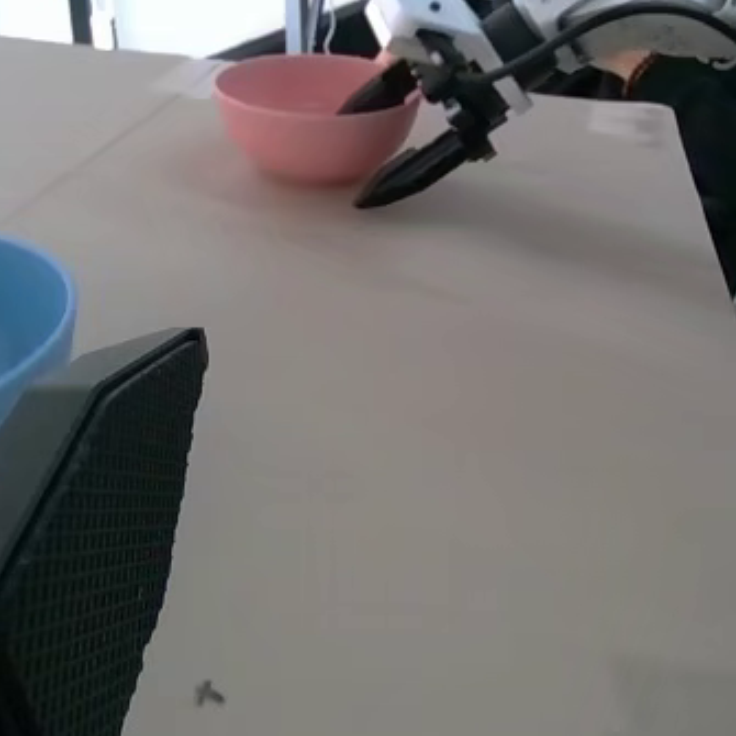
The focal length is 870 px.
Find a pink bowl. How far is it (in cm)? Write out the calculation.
Position in the image: (361, 141)
Opposite edges: (225, 120), (414, 120)
Span in pixels = 414 - 225 = 189 px
Actual span ≈ 11.4 cm
Depth = focal length × actual span / span in pixels = 870 × 11.4 / 189 = 52.5 cm
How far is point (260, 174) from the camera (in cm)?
55.3
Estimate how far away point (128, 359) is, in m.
0.086
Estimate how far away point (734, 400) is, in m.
0.379
